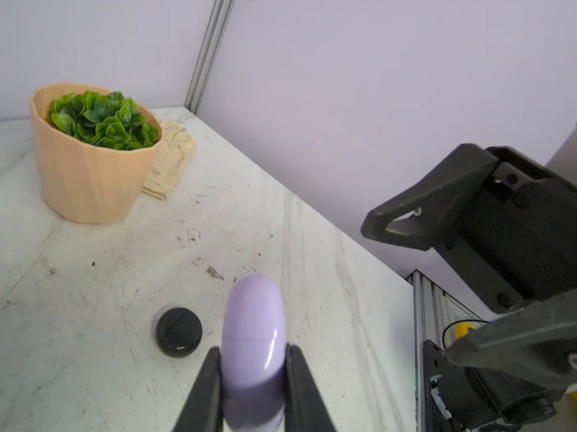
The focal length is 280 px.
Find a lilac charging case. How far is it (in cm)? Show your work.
Pixel: (253, 331)
Edges: (220, 356), (284, 357)
Span in the image = √((284 − 220)² + (357 − 356)²) = 64 px
Real span ≈ 1.9 cm
Distance from the camera = focal length × real span / span in the image = 280 × 1.9 / 64 = 8.3 cm
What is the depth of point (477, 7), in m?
0.48
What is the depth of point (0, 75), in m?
0.41
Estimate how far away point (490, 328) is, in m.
0.10
